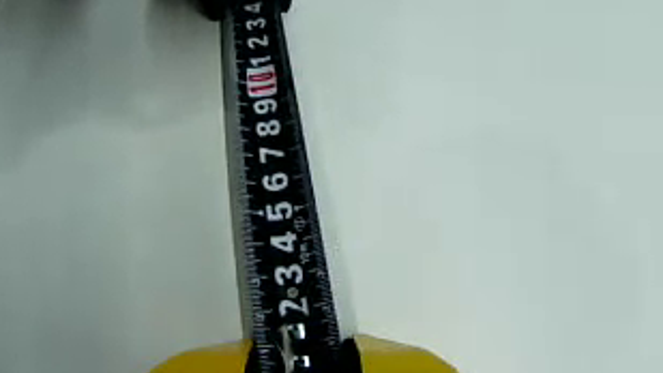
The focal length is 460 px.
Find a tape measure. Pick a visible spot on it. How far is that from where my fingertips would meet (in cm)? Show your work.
Where the fingertips would meet: pixel (300, 335), depth ≈ 12.5 cm
Tape measure: pixel (282, 264), depth ≈ 12.6 cm
Forward = object depth - fingertip depth = 12.6 - 12.5 = 0.1 cm
Right of the fingertips ≈ -0.5 cm
Down from the fingertips ≈ -2.3 cm
Straight-line distance = sqrt(forward^2 + right^2 + down^2) = sqrt(0.1^2 + (-0.5)^2 + (-2.3)^2) = 2.4 cm
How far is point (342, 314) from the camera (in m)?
0.129
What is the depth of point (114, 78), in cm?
18.1
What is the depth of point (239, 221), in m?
0.142
